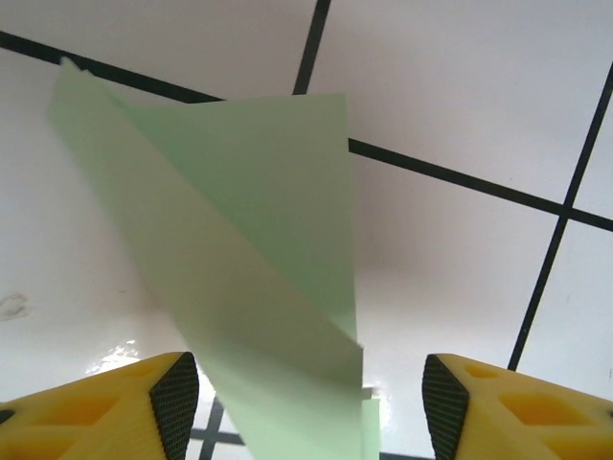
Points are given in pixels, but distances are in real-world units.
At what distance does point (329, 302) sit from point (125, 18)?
0.097 metres

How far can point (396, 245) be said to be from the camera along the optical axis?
0.122 m

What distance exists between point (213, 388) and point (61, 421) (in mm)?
56

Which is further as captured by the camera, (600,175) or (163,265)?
(600,175)

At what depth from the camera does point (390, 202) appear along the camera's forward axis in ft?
0.390

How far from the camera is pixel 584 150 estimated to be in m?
0.128

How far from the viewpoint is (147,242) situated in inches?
4.22

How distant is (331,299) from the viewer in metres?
0.119

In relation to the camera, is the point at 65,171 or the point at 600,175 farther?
the point at 600,175

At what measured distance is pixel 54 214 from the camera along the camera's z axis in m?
0.103

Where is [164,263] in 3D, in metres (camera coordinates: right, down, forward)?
(-0.040, 0.009, 0.108)

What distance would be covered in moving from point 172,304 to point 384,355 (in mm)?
70

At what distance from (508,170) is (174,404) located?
0.392 ft

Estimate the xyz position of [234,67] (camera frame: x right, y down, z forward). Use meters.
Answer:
(-0.020, -0.046, 0.105)

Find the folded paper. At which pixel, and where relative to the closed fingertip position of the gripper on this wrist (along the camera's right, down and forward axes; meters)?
(250, 249), offset (-0.017, -0.029, 0.018)

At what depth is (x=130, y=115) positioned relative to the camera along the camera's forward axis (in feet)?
0.336

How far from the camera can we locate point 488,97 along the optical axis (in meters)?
0.119
